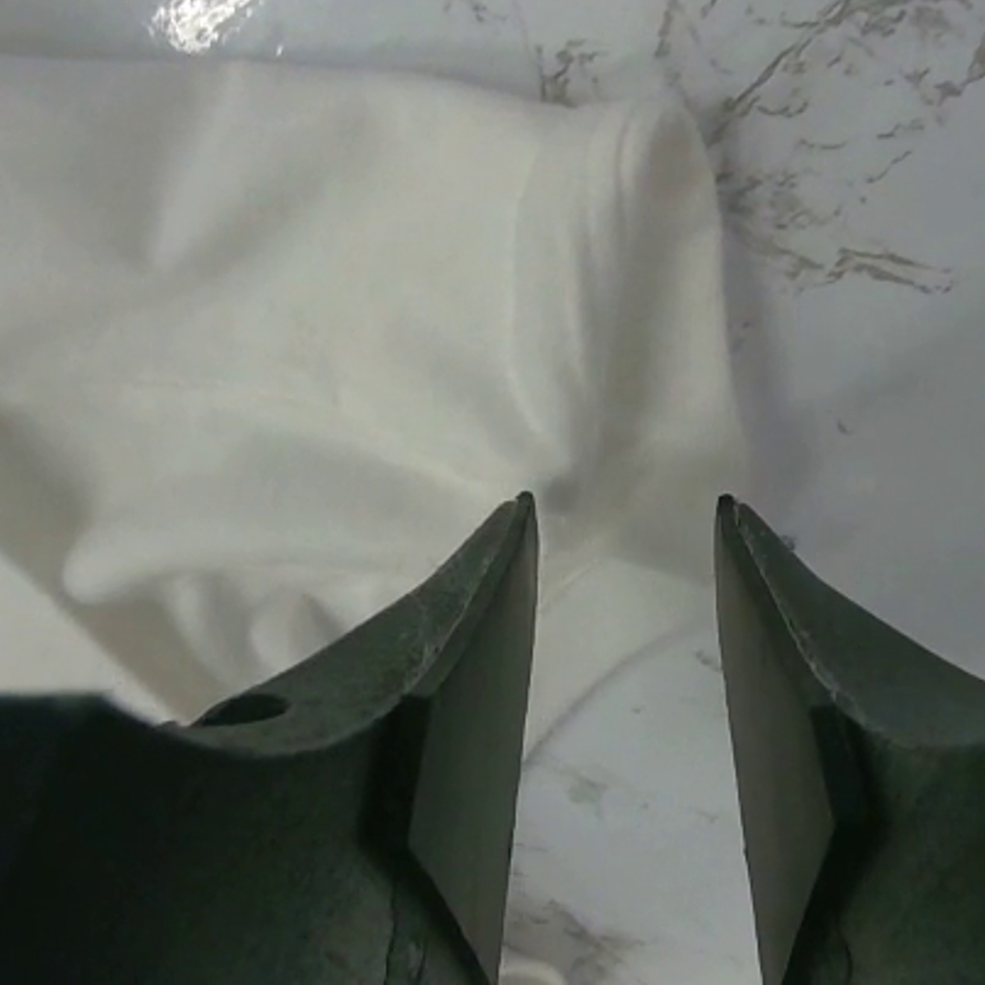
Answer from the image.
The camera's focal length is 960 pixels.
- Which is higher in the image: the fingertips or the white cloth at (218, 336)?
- the white cloth at (218, 336)
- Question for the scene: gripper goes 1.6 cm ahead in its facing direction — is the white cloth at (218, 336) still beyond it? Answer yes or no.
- yes
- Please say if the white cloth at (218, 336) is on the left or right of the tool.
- left
